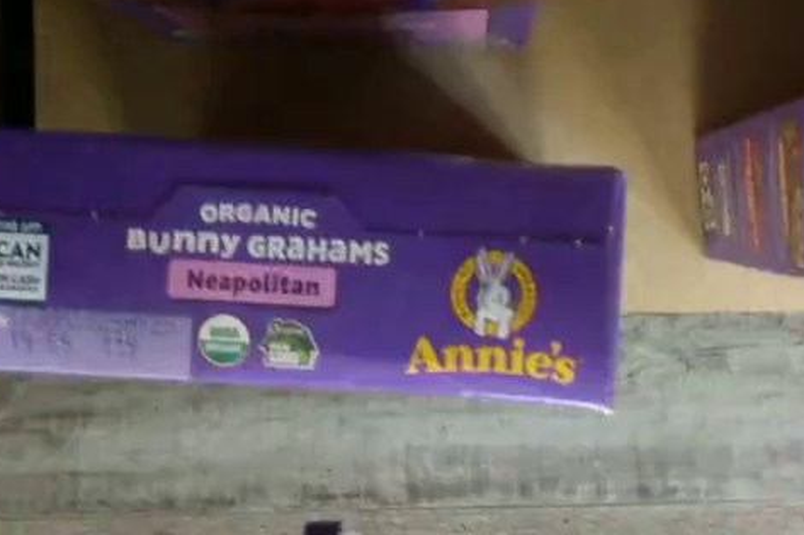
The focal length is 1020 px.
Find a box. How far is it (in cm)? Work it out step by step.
Location: (67, 253)
Opposite edges: (254, 384), (269, 152)
Apparent size = √((269 - 254)² + (384 - 152)²) = 232 px
Physical size ≈ 4.4 cm
Distance from the camera = focal length × physical size / apparent size = 1020 × 4.4 / 232 = 19.3 cm
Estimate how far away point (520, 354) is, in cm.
18.9
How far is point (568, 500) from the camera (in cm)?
44.9
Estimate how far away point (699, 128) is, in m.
0.39
